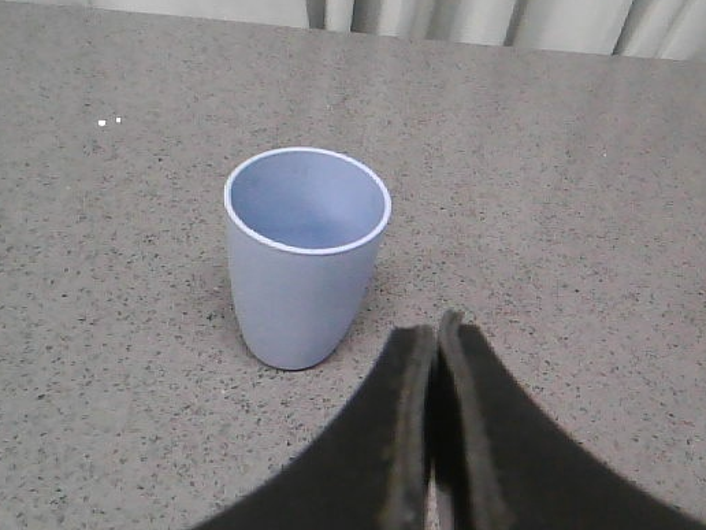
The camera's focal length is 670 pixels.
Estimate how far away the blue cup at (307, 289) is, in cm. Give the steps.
Physical span ≈ 11.6 cm
Endpoints: (307, 148), (307, 366)
Apparent span = 366 - 148 = 218 px
Distance from the camera = focal length * physical span / apparent span = 670 * 11.6 / 218 = 35.7 cm
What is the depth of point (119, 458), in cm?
31.3
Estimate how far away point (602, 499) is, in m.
0.068
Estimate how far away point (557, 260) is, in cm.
48.4
